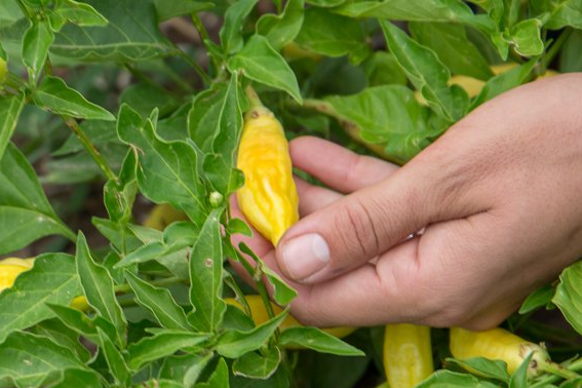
In this image, the depth of the yellow chili pepper at pixel (267, 173) is roughly 63.4cm.
The z-distance from the camera to the spot at (205, 190) is 58.6cm.
The image puts the spot at (206, 255) at a depth of 56.3cm.
